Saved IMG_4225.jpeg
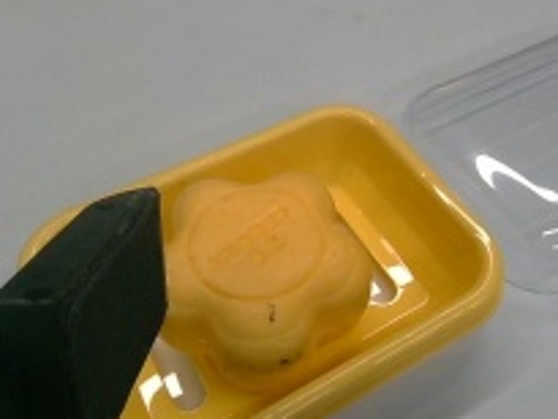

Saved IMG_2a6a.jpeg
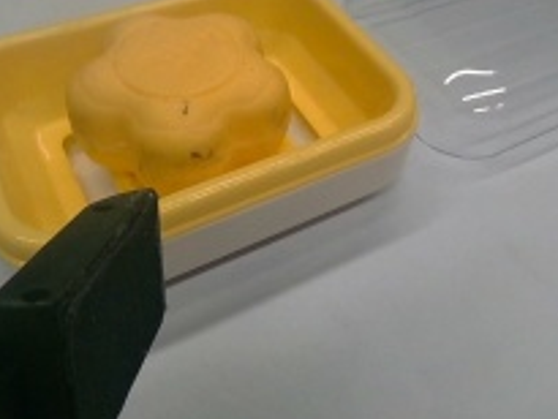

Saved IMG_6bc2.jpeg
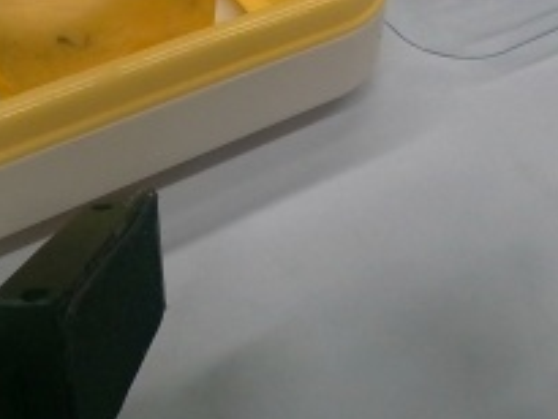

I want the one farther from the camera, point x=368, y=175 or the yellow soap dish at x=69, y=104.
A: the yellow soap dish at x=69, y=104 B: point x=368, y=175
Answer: B
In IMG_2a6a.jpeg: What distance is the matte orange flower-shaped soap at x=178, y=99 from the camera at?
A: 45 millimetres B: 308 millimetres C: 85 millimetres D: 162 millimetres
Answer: D
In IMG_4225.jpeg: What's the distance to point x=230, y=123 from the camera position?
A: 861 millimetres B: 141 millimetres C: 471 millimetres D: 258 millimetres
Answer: D
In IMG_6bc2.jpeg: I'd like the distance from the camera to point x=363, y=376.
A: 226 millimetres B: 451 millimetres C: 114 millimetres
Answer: C
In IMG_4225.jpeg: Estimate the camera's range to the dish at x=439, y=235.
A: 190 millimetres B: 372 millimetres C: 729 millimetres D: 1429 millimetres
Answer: A
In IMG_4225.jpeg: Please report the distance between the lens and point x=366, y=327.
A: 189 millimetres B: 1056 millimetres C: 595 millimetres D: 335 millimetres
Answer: A
